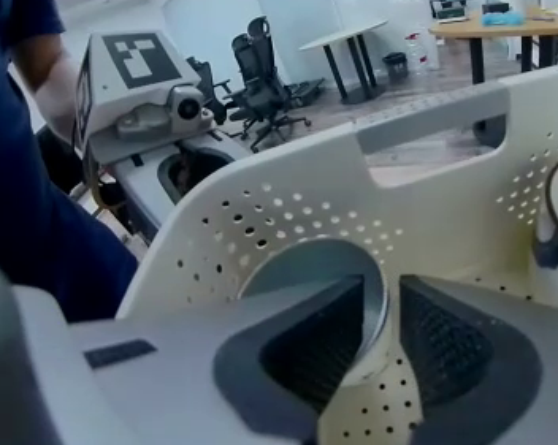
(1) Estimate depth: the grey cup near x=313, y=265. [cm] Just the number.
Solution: 14.4
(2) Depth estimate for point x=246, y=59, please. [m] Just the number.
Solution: 2.130
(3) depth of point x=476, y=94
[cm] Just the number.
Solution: 7.1
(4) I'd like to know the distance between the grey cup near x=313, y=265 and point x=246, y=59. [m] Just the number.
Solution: 2.582
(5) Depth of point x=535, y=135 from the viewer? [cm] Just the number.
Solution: 6.8
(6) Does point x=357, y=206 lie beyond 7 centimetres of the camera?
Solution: yes
